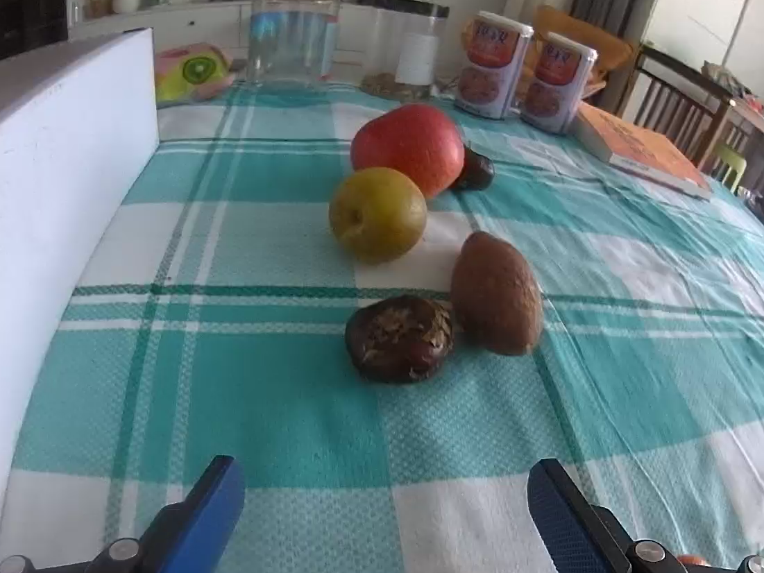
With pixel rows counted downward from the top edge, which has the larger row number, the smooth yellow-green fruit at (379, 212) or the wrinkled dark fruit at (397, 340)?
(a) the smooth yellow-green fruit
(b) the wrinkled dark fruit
b
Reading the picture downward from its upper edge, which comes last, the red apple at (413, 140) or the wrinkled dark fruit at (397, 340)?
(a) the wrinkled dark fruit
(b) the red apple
a
